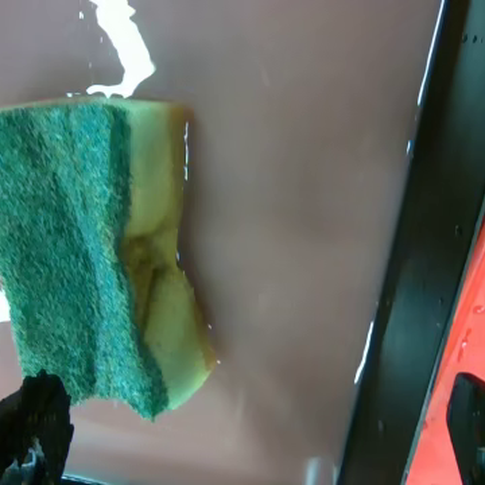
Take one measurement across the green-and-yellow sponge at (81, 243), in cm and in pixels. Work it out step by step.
Actual size ≈ 8.9 cm
Endpoints: (65, 98), (99, 398)
Apparent size = √((99 - 65)² + (398 - 98)²) = 302 px
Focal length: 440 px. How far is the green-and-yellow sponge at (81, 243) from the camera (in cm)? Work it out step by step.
Depth = focal length · actual size / apparent size = 440 · 8.9 / 302 = 13.0 cm
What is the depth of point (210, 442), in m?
0.171
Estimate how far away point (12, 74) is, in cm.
13.9
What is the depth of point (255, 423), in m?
0.166
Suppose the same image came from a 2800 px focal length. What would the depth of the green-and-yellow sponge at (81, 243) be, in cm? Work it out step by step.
Depth = focal length · actual size / apparent size = 2800 · 8.9 / 302 = 82.5 cm
